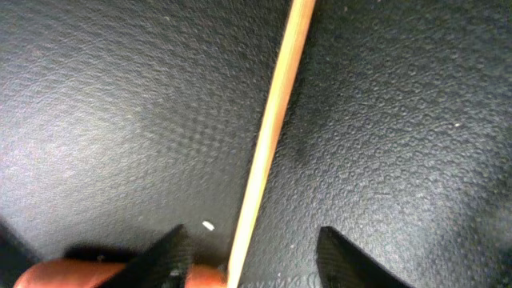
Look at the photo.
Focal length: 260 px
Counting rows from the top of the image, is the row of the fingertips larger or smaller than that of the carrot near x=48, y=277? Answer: Smaller.
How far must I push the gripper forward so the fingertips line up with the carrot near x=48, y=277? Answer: Roughly 3.5 centimeters.
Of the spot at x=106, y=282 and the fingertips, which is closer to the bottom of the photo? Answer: The spot at x=106, y=282.
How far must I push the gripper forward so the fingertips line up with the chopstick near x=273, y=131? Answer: Roughly 3.3 centimeters.
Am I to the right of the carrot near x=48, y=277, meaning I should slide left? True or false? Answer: true
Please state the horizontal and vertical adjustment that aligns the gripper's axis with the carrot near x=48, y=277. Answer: Left 12.4 centimeters and down 6.7 centimeters.
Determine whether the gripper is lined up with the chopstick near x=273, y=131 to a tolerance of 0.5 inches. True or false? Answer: false
